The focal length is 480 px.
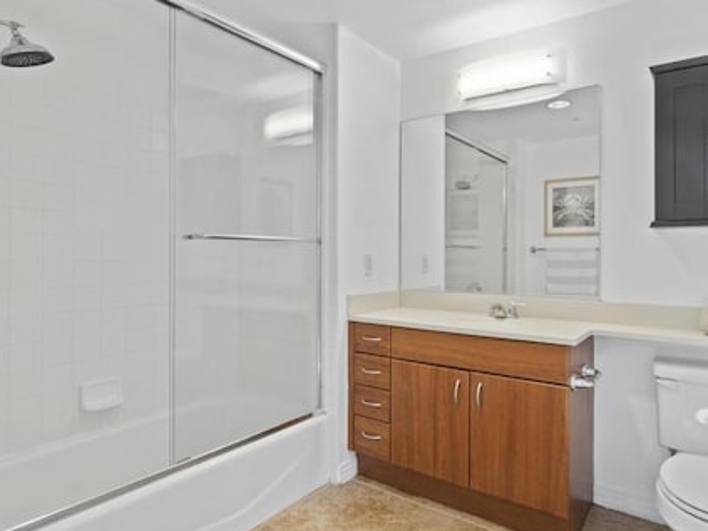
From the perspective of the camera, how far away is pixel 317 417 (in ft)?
8.38

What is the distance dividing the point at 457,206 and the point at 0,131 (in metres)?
2.13

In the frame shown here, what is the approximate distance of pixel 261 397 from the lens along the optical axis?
8.30ft

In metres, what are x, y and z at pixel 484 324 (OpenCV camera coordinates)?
(0.61, 0.27, 2.20)

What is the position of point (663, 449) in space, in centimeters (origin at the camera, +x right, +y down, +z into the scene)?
(138, 82, 202)

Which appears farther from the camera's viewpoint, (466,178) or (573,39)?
(466,178)

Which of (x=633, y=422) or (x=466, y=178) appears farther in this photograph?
(x=466, y=178)

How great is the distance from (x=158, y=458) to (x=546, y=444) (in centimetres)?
164

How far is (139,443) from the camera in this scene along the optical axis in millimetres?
2432

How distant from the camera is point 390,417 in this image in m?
2.42

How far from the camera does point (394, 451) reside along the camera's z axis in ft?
7.89

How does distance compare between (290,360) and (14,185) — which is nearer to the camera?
(14,185)

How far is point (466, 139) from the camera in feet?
8.80

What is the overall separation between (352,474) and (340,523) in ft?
1.47

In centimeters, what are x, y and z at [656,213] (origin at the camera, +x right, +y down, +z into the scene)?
(134, -23, 200)

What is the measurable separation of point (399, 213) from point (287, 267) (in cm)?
78

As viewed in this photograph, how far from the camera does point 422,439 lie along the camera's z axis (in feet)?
7.52

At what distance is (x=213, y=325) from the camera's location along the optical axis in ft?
8.56

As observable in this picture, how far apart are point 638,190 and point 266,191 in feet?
5.93

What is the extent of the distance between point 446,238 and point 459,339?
784 mm

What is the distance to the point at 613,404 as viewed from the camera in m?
2.15
